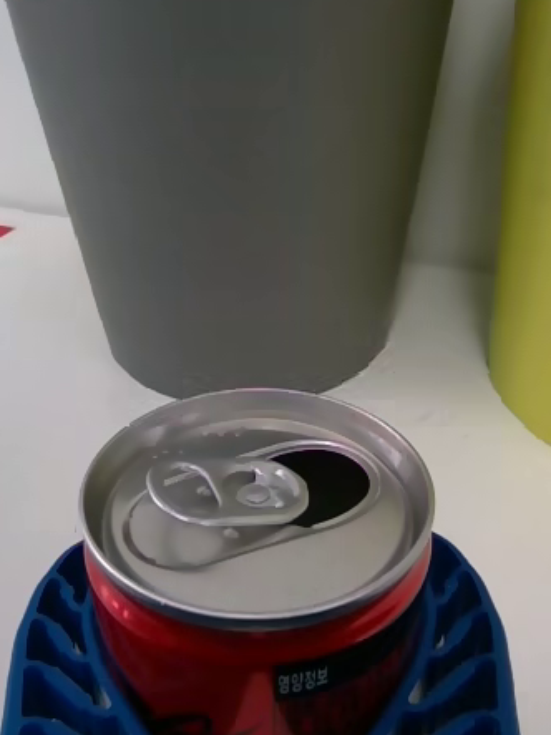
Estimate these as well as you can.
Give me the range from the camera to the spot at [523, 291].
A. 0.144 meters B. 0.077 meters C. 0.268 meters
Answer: C
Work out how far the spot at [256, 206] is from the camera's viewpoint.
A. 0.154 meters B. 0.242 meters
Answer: B
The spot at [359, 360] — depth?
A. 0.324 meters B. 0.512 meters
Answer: A
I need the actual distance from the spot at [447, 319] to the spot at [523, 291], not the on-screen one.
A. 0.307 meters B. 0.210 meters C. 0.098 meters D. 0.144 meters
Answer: C
